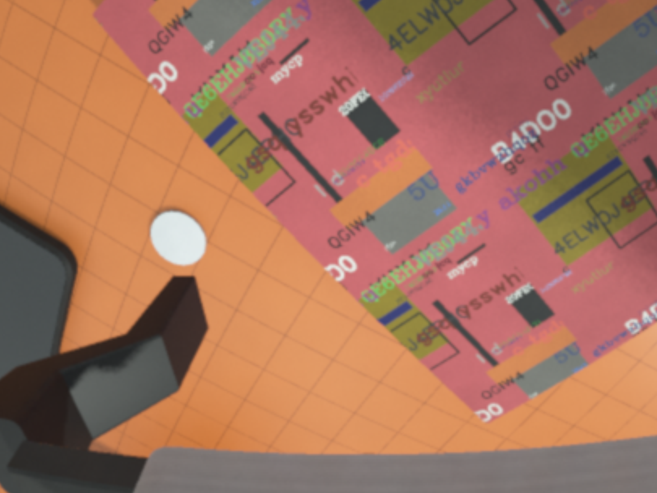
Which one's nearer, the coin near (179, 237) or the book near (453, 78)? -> The book.
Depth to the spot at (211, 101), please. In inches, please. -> I'd say 6.9 inches.
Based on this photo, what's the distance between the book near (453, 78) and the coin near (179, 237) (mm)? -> 111 millimetres or so.
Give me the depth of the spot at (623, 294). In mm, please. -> I'd estimate 185 millimetres.
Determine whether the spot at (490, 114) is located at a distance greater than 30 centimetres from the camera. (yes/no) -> No.
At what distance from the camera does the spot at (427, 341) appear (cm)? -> 20.5 centimetres from the camera.
